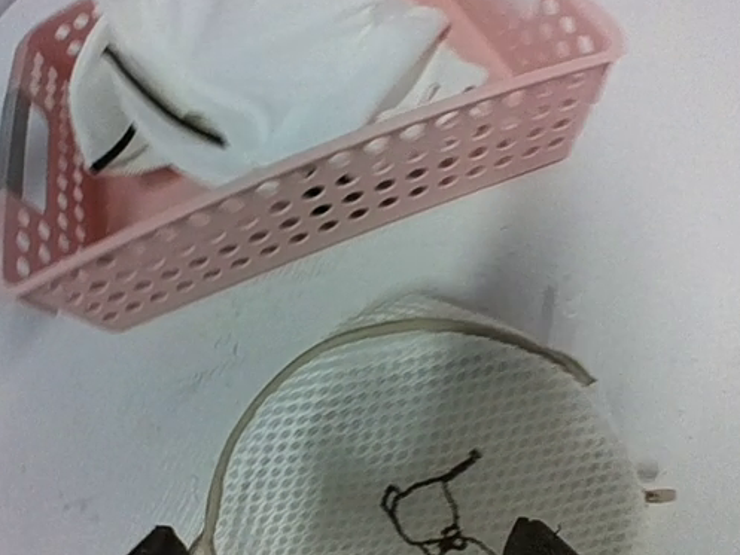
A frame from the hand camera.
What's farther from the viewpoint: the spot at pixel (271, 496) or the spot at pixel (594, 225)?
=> Comparing the spot at pixel (594, 225) and the spot at pixel (271, 496), the more distant object is the spot at pixel (594, 225).
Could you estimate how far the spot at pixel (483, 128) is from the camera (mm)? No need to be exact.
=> Measured from the camera, the spot at pixel (483, 128) is 208 mm away.
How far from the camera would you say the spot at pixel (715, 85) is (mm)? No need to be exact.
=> The range from the camera to the spot at pixel (715, 85) is 265 mm.
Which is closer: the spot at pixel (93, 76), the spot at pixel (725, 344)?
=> Of the spot at pixel (93, 76) and the spot at pixel (725, 344), the one in front from the camera's view is the spot at pixel (725, 344).
